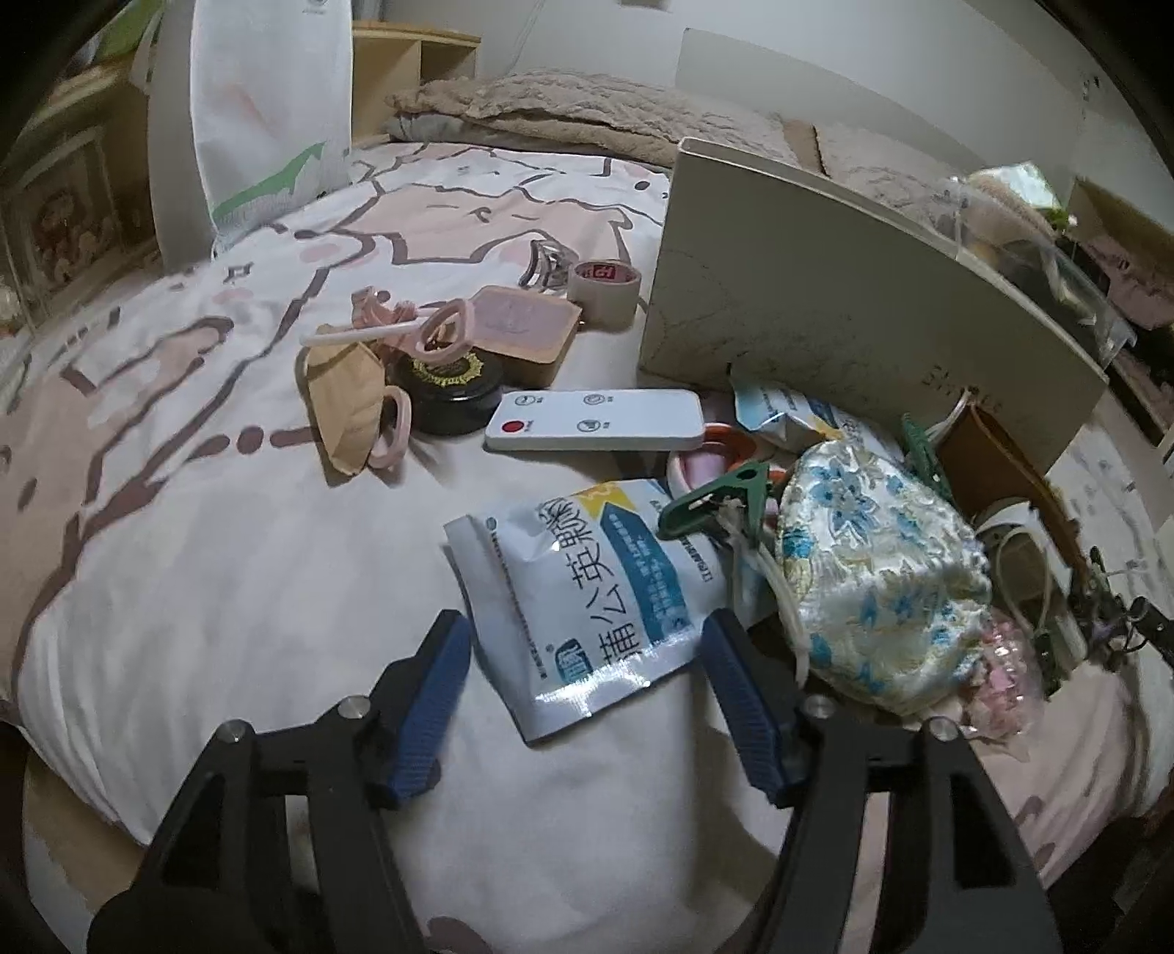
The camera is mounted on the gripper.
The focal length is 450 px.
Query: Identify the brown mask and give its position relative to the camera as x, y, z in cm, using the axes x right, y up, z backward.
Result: (-8.8, 3.4, -15.2)
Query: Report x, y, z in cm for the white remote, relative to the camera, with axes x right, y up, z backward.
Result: (0.5, 2.7, -16.5)
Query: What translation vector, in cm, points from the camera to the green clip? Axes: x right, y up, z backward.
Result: (4.1, 0.1, -13.0)
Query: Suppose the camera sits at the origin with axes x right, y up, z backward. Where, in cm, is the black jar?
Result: (-5.2, 4.5, -17.0)
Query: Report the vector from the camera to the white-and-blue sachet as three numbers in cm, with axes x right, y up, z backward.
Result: (-0.1, -2.1, -12.0)
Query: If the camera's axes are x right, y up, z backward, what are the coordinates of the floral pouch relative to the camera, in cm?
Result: (8.5, -1.8, -11.1)
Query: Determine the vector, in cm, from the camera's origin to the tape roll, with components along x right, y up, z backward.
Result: (1.4, 12.1, -23.7)
